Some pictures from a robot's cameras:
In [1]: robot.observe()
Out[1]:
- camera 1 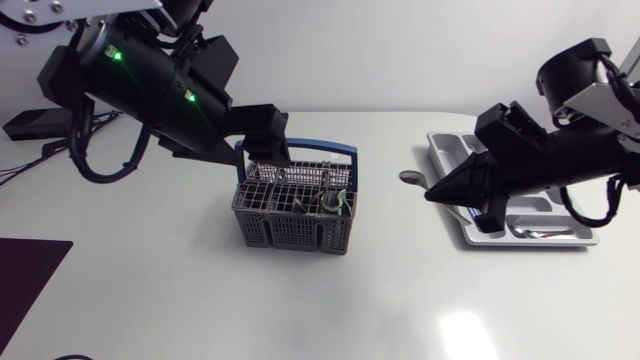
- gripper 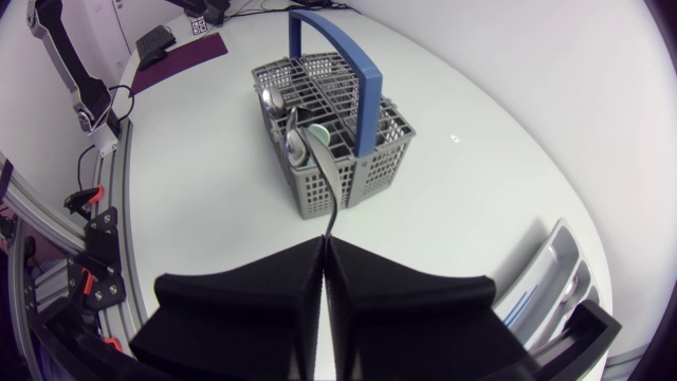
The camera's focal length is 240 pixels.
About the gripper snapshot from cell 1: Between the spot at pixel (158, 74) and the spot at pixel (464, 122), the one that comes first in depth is the spot at pixel (464, 122).
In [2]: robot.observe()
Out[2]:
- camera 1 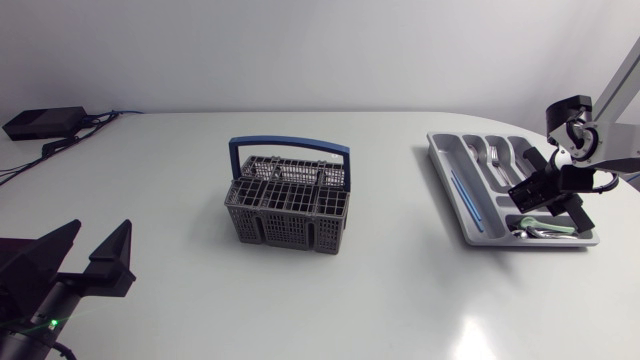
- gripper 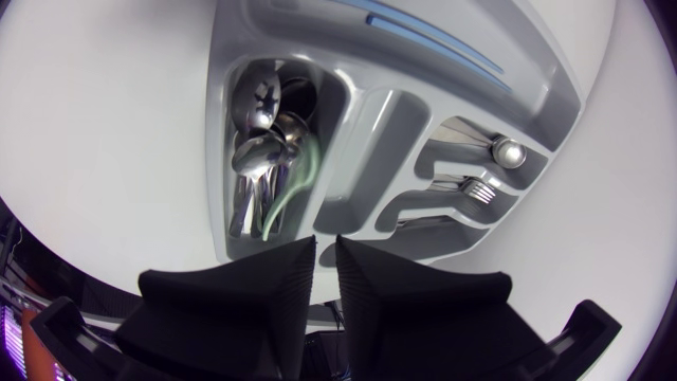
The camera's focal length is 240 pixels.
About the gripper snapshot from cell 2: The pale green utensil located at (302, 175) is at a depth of 6.2 inches.
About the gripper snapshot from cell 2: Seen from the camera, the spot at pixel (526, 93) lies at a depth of 7.6 inches.
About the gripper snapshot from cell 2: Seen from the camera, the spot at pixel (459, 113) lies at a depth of 5.0 inches.
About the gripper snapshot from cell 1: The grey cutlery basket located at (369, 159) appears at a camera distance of 9.9 inches.
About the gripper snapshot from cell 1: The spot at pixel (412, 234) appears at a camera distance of 12.6 inches.
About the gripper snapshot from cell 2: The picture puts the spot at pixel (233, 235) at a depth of 8.1 inches.
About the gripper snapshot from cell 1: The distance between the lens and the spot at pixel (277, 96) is 10.1 inches.
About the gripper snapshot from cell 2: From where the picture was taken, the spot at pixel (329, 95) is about 4.9 inches away.
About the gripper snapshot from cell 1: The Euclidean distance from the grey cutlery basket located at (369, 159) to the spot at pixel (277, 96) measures 4.9 inches.
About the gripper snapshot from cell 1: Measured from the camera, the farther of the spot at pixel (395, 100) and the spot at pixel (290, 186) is the spot at pixel (395, 100).
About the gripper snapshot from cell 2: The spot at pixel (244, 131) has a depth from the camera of 5.1 inches.
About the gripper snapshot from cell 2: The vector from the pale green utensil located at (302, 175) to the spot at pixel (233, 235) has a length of 4.1 inches.
